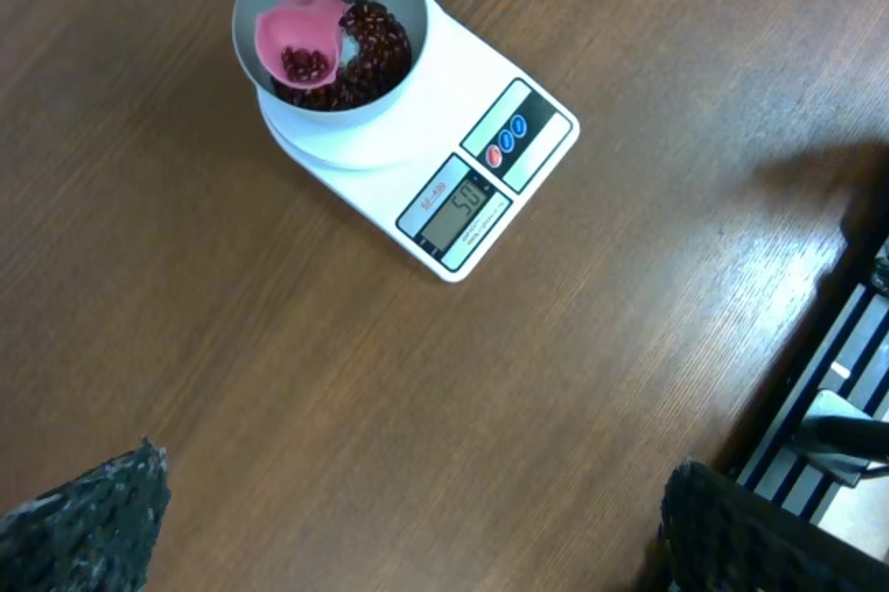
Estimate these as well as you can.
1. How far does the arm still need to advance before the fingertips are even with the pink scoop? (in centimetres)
That'd be 31.7 cm.
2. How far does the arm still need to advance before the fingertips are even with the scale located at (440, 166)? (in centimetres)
That'd be 30.8 cm.
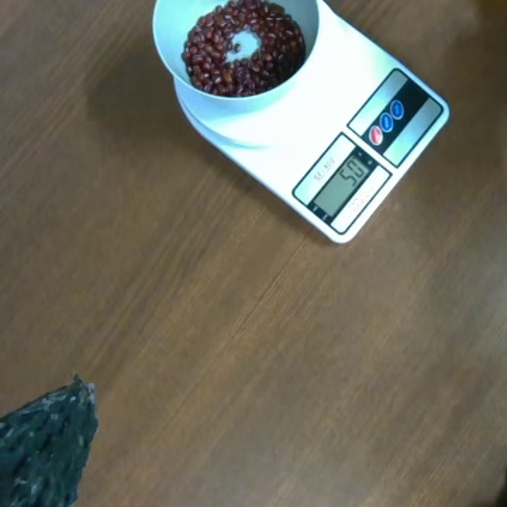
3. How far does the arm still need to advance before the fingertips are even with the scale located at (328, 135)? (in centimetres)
That'd be 31.1 cm.
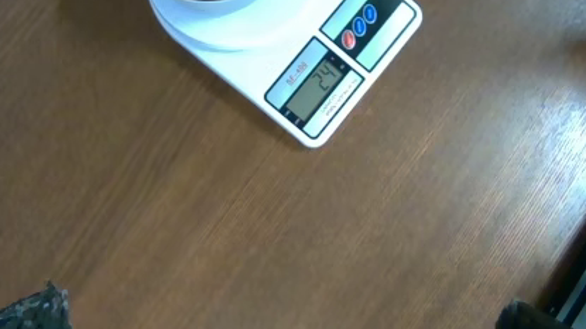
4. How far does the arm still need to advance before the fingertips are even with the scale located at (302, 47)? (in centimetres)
That'd be 30.9 cm.
